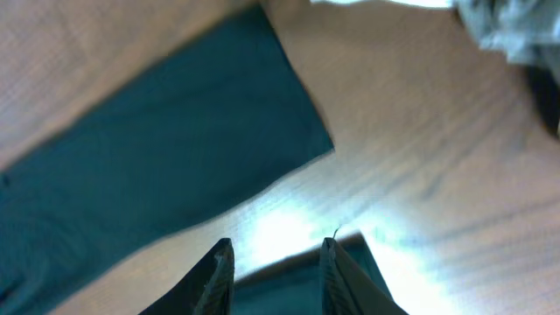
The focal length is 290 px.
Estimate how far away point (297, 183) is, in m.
0.237
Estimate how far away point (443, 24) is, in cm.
20.0
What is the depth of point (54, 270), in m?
0.285
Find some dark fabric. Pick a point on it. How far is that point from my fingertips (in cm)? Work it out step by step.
Where the fingertips would meet: pixel (276, 260), depth ≈ 9.5 cm
Dark fabric: pixel (208, 127), depth ≈ 23.5 cm
Ahead = object depth − fingertip depth = 23.5 − 9.5 = 14.0 cm
Right of the fingertips ≈ -5.7 cm
Down from the fingertips ≈ -5.9 cm
Total distance = √(ahead² + right² + down²) = √(14.0² + (-5.7)² + (-5.9)²) = 16.2 cm
